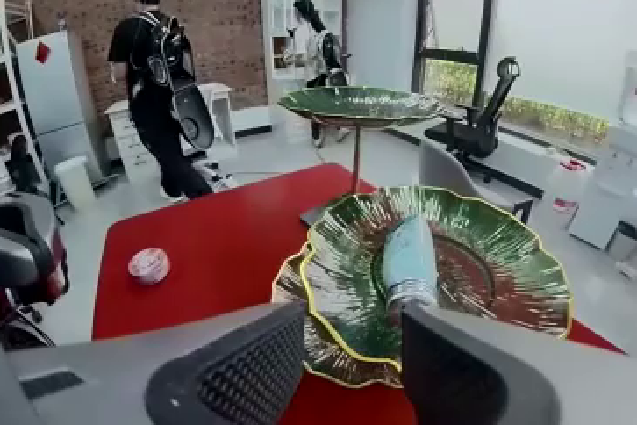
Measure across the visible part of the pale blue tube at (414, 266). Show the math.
Real size ≈ 3.8 cm
Opposite edges: (382, 269), (436, 264)
Size in pixels = √((436 − 382)² + (269 − 264)²) = 54 px
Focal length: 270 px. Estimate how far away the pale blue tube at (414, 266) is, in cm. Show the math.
Depth = focal length × real size / size in pixels = 270 × 3.8 / 54 = 19.0 cm
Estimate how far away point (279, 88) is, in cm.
299.6
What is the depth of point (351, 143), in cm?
325.4
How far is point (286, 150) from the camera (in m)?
3.02
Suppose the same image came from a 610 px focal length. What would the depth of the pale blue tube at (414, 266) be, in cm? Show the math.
Depth = focal length × real size / size in pixels = 610 × 3.8 / 54 = 42.9 cm
